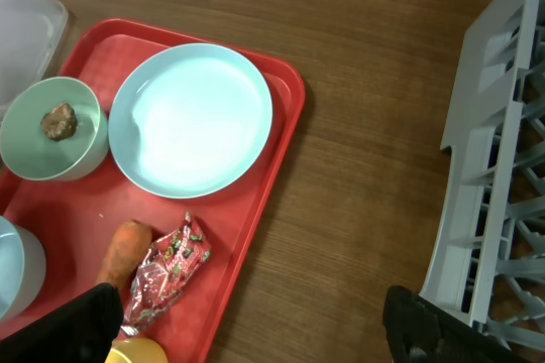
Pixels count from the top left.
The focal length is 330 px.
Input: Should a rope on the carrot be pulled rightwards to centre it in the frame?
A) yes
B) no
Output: A
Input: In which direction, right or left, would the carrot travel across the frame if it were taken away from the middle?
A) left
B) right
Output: A
